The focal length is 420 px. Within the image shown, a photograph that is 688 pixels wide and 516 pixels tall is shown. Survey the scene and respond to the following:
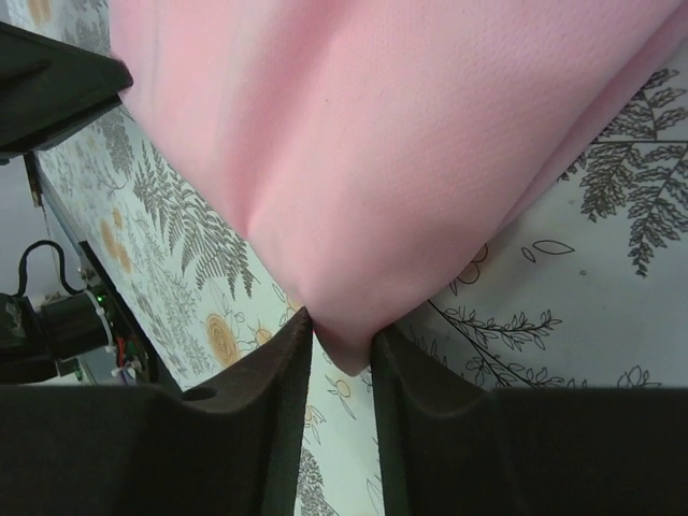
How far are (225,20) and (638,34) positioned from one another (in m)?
0.126

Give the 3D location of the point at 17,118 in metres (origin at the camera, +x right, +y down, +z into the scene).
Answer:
(-0.164, -0.072, 0.209)

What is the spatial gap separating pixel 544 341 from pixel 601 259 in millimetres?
26

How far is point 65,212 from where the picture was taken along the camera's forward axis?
53.0 cm

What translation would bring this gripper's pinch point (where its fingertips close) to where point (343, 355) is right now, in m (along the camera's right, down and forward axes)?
(0.001, 0.012, -0.006)

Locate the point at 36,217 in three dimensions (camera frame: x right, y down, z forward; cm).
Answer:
(-48.1, -7.0, 65.1)

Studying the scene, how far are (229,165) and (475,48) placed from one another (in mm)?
100

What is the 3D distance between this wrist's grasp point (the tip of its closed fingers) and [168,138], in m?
0.118

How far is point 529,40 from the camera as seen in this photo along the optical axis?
8.1 centimetres

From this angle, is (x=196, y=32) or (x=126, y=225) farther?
(x=126, y=225)

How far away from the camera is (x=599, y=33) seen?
75mm

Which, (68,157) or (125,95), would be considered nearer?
(125,95)

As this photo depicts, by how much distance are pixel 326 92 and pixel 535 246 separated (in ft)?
0.232

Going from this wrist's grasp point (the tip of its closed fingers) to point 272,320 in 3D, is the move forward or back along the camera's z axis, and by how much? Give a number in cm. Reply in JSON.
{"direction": "forward", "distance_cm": 6.0}

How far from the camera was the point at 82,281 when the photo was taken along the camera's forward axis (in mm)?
553

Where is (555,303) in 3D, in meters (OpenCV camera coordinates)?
(0.052, 0.010, 0.104)

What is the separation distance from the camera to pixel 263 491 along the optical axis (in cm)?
6.6

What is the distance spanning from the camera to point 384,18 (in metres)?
0.101

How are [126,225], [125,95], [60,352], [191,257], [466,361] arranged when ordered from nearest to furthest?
[466,361]
[125,95]
[191,257]
[126,225]
[60,352]

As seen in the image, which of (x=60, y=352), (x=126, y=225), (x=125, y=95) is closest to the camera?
(x=125, y=95)

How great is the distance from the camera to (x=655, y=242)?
0.085 m

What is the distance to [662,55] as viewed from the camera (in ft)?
0.246

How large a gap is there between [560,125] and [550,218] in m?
0.023

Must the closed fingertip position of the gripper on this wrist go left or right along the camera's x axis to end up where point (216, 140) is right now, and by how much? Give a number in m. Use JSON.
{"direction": "left", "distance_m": 0.048}

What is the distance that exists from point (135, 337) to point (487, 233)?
395mm

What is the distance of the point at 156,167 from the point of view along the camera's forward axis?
26.6 cm

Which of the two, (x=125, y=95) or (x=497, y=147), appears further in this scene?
(x=125, y=95)
